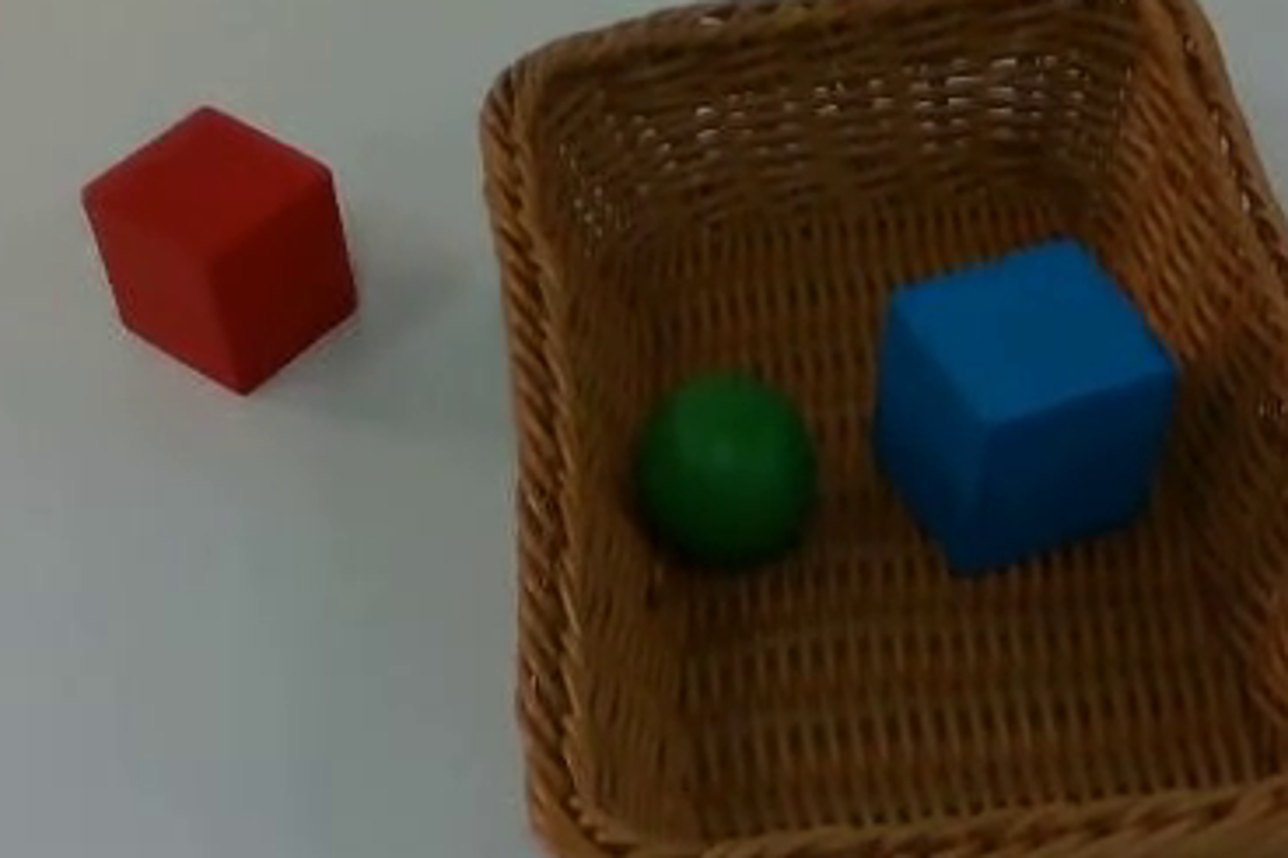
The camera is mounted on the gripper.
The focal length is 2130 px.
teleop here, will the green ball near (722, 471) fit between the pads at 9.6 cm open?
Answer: Yes.
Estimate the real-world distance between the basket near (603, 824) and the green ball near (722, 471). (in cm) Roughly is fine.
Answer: 12 cm.
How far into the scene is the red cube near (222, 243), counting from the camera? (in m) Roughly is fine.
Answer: 0.55 m.
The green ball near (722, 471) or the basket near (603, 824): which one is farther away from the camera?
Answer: The green ball.
